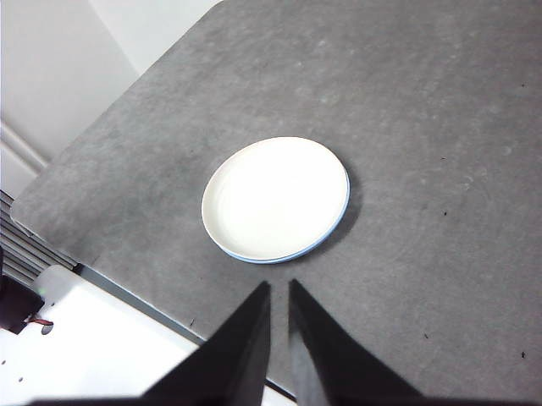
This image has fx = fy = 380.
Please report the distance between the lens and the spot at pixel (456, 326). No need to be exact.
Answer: ~37 centimetres
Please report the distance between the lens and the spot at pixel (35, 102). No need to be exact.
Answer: ~131 centimetres
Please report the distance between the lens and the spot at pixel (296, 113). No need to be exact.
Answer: ~65 centimetres
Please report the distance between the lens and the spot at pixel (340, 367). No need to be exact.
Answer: ~7 centimetres
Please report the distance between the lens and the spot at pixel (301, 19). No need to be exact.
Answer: ~83 centimetres
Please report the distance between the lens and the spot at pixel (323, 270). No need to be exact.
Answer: ~45 centimetres
